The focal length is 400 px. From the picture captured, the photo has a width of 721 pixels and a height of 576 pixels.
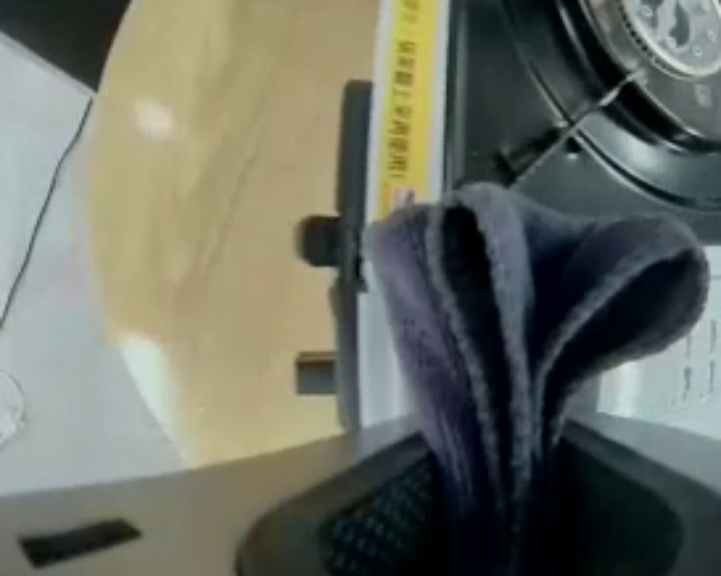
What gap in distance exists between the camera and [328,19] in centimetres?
18.1

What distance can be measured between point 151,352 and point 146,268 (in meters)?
0.04

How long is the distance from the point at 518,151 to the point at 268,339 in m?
0.14

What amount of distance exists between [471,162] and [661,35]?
11.4 centimetres

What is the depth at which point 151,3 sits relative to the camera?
0.18 m

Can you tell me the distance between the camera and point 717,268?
117mm

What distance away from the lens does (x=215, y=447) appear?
0.676 ft

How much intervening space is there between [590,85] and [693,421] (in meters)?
0.14

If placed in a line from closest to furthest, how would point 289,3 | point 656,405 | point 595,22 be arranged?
point 595,22 → point 656,405 → point 289,3

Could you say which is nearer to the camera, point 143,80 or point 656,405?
point 656,405

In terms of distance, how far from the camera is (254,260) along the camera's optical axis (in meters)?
0.19

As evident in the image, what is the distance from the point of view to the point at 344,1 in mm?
180

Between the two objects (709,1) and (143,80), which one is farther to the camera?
(143,80)

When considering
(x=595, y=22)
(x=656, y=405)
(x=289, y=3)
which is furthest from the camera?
(x=289, y=3)

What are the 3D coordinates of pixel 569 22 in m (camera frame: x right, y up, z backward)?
(0.068, 0.093, -0.105)

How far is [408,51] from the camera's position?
0.353ft

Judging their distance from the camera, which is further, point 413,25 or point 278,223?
point 278,223

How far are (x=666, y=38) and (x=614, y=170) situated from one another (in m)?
0.08

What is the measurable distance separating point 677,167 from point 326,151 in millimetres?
157

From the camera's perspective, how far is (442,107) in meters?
0.11

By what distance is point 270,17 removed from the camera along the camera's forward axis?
0.18m

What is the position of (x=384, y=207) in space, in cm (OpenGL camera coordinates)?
(0.6, 2.3, -11.4)

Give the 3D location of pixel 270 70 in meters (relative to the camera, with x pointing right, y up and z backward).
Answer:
(-0.049, 0.103, -0.183)
